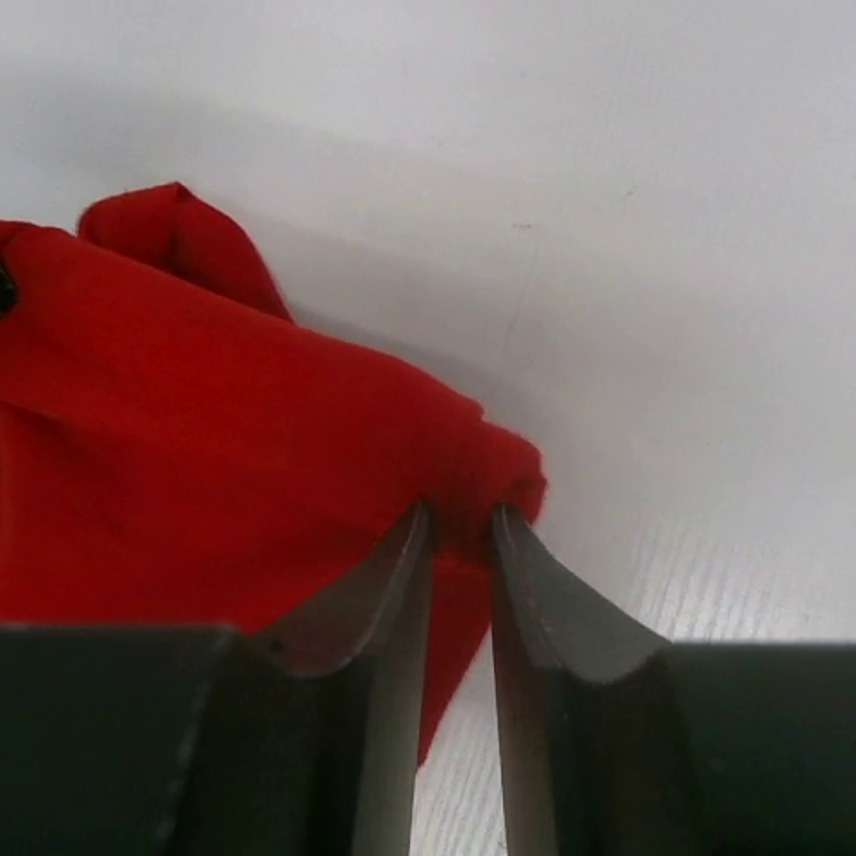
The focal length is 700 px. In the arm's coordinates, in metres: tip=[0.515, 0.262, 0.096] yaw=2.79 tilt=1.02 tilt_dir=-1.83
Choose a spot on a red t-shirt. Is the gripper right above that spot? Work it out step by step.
Red t-shirt: at (195, 464)
Spot straight below the gripper: (455, 519)
Offset right in the image ≈ -0.064 m
Offset up in the image ≈ 0.014 m
Image right, in the arm's axes = (cos(yaw), sin(yaw)) = (cos(2.79), sin(2.79)) = (-0.939, 0.344)
Image up, in the arm's axes = (-sin(yaw), cos(yaw)) = (-0.344, -0.939)
Move = offset right × image right + offset up × image up = -0.064 × (-0.939, 0.344) + 0.014 × (-0.344, -0.939) = (0.055, -0.035) m
Goal = tip + move = (0.515, 0.262) + (0.055, -0.035) = (0.570, 0.227) m
Length of the move = √(0.055² + (-0.035)²) = 0.065 m
Lined up (within 0.02 m)? 0.065 ≥ 0.02, so no
